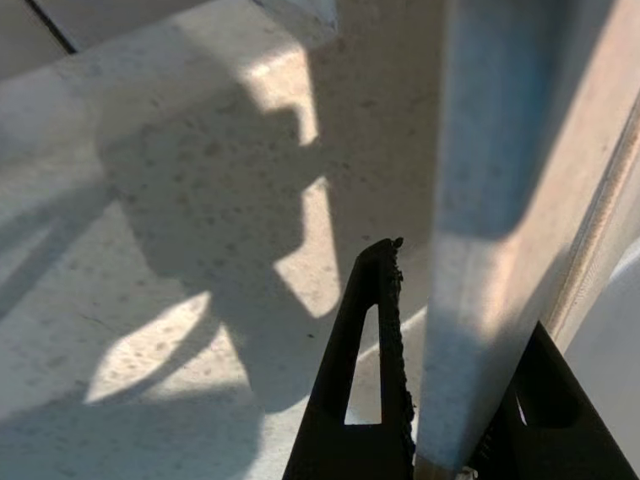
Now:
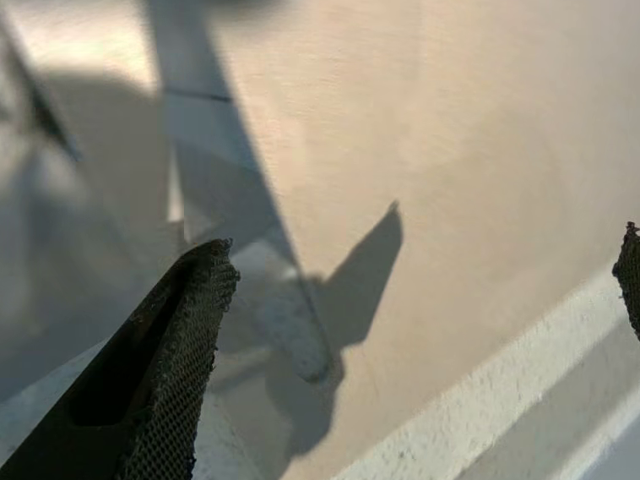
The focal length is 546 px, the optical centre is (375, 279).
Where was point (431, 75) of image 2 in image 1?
out of view
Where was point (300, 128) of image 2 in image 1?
out of view
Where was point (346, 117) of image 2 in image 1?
out of view
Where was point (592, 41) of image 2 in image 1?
out of view
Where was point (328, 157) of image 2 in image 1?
out of view
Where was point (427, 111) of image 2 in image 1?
out of view
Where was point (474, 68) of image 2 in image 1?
out of view
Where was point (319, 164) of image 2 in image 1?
out of view
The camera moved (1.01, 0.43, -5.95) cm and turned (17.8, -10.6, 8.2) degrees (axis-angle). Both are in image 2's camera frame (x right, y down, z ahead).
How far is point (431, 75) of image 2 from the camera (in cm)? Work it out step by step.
Match in image 1: out of view, so can't triangulate
Depth by eye ≈ 19.4 cm
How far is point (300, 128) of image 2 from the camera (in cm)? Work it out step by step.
Match in image 1: out of view, so can't triangulate
Depth by eye ≈ 17.8 cm
